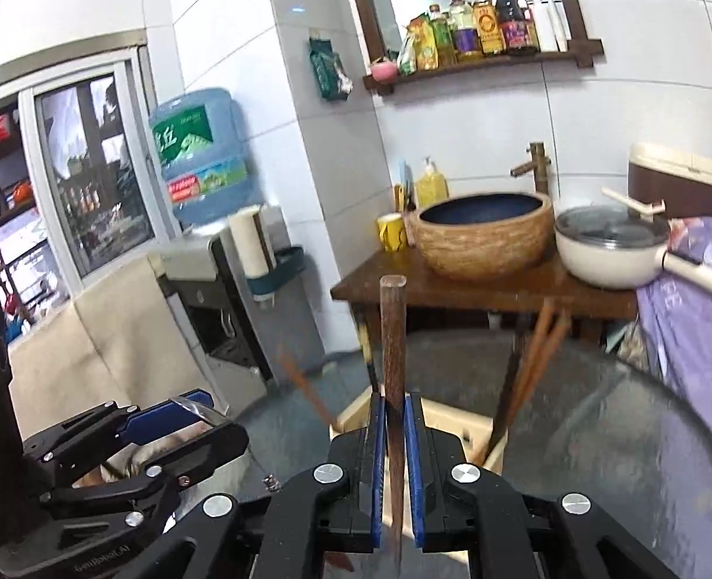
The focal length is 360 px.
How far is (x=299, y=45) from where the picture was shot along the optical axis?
860mm

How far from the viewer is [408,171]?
1221 mm

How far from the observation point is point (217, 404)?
127.9cm

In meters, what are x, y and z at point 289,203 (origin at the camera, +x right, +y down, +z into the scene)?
(-0.204, -0.258, 1.054)

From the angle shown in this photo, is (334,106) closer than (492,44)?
No

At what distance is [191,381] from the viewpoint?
1.180 meters

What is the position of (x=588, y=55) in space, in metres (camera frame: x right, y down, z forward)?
(0.619, -0.672, 0.684)

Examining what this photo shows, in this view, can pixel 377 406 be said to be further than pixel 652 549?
No

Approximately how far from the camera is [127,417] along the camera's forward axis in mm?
162

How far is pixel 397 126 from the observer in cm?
117.0

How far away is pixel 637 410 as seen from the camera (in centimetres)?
36.1

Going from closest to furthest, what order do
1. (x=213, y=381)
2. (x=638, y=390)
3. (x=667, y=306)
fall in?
1. (x=638, y=390)
2. (x=667, y=306)
3. (x=213, y=381)

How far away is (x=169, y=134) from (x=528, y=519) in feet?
3.497

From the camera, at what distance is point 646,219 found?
59.5 centimetres

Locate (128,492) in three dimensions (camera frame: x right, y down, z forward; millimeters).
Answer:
(-90, 74, 101)

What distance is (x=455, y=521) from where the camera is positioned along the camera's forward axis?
64 mm

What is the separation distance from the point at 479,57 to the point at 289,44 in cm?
54.2

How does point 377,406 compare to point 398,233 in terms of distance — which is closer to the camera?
point 377,406

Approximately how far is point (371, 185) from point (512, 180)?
0.467 metres

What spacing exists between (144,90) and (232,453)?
1.315 meters

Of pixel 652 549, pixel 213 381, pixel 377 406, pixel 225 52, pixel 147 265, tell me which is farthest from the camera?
pixel 213 381

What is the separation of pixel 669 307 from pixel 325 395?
27.79 inches
